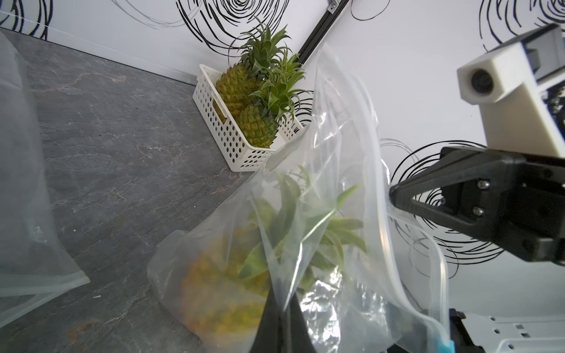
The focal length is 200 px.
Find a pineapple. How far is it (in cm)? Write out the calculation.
Position in the image: (257, 120)
Opposite edges: (259, 89), (294, 113)
Apparent size = sqrt((294 - 259)**2 + (113 - 89)**2) = 42 px
Actual size ~ 7.9 cm
Distance = focal length * actual size / apparent size = 200 * 7.9 / 42 = 37.6 cm
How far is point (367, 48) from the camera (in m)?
0.636
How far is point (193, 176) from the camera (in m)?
0.356
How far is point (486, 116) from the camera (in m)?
0.163
